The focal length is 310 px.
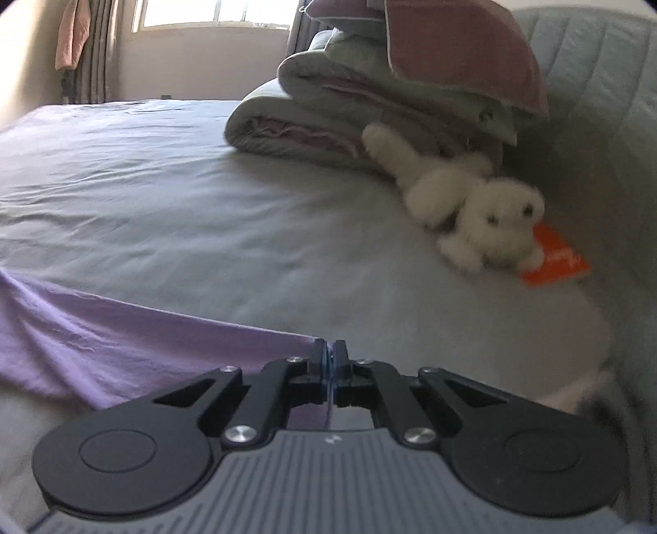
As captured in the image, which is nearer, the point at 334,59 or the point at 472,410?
the point at 472,410

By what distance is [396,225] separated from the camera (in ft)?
1.288

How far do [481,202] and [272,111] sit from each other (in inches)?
15.62

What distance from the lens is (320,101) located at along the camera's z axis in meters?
0.483

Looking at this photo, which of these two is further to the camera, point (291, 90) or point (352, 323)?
point (291, 90)

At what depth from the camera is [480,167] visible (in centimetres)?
48.6

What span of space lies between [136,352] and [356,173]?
0.473 metres

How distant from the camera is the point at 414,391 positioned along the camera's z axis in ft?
0.264

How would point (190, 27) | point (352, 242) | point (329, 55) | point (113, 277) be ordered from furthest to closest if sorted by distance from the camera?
point (190, 27)
point (329, 55)
point (352, 242)
point (113, 277)

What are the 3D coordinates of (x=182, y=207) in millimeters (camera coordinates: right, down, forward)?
(-186, -82, 345)

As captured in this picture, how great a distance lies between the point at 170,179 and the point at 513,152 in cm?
67.2

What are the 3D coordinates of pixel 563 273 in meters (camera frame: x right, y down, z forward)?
(0.334, 0.001, 0.346)

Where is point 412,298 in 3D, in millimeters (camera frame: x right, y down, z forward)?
(79, 24, 288)

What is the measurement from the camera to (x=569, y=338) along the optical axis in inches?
10.43

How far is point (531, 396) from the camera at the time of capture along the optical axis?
0.685 ft

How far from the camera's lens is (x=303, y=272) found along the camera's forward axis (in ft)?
0.951

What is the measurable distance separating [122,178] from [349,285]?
0.396m

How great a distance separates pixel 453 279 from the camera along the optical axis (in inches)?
12.60

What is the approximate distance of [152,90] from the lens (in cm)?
168.7

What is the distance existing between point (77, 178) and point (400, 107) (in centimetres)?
58.0

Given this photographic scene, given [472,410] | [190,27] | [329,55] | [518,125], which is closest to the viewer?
[472,410]

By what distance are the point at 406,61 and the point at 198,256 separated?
352mm

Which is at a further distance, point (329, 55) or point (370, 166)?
point (370, 166)
